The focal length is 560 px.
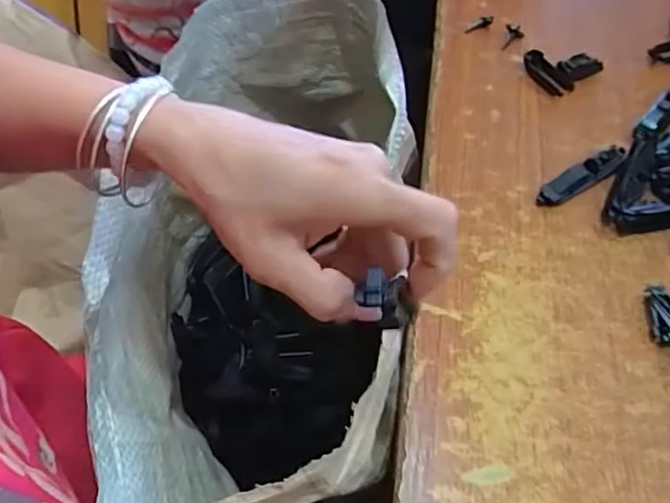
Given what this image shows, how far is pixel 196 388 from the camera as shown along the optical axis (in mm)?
551

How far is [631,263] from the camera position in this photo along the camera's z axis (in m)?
0.388

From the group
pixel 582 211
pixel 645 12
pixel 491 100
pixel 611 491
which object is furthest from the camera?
pixel 645 12

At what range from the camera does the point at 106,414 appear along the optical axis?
32.1cm

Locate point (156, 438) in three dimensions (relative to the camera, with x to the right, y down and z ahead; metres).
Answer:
(-0.114, 0.120, 0.359)

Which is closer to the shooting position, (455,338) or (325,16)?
(455,338)

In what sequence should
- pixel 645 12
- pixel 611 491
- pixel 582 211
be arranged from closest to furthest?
pixel 611 491 < pixel 582 211 < pixel 645 12

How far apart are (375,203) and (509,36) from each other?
0.365 metres

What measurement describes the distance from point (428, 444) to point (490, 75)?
31.7 cm

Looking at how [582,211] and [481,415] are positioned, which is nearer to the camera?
[481,415]

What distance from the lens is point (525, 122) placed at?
17.68 inches

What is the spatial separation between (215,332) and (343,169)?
0.400 metres

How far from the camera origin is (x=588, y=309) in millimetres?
371

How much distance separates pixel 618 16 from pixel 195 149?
457 mm

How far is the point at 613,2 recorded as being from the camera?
525 mm

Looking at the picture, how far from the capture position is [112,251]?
0.363m

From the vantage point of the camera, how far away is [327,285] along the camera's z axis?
0.733 ft

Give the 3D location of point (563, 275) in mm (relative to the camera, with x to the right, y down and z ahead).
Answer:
(156, 16, 382)

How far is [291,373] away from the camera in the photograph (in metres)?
0.561

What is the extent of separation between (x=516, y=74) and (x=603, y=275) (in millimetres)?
196

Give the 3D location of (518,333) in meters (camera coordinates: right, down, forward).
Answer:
(0.118, 0.053, 0.361)

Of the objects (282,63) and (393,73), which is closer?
(393,73)

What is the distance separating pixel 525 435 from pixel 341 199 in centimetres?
20.6
